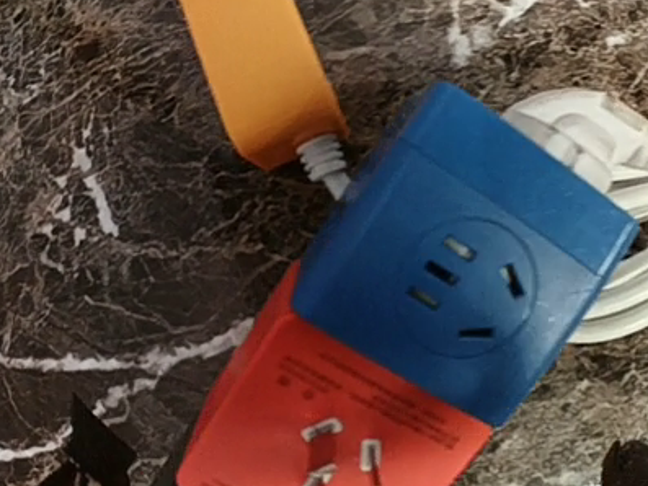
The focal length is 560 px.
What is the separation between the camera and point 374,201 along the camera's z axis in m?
0.116

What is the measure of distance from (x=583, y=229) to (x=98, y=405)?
0.606ft

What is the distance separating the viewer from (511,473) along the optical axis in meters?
0.188

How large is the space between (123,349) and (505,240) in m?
0.151

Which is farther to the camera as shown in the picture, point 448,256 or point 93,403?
point 93,403

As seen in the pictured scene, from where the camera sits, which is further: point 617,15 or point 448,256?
point 617,15

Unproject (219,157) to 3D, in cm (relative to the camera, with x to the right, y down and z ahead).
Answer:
(-3.8, -3.1, 20.0)

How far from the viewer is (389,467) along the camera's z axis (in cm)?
13.0

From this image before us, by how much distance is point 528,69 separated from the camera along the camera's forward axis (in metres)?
0.189

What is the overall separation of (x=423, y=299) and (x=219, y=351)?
10.5 cm

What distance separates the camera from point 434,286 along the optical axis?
11.7 cm

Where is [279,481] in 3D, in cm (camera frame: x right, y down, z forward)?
(-1.2, 5.9, 13.1)

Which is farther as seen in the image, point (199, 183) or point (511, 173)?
point (199, 183)

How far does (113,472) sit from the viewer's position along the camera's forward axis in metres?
0.099

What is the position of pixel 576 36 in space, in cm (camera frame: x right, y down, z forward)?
(9.6, -7.7, 18.7)

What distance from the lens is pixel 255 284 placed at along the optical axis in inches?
7.81

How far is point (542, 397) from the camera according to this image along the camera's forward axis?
0.188m

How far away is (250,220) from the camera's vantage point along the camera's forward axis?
0.652 feet

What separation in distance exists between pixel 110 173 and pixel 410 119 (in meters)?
0.135

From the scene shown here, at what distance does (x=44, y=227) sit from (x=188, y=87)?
0.267 feet

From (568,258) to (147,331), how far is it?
0.151 metres
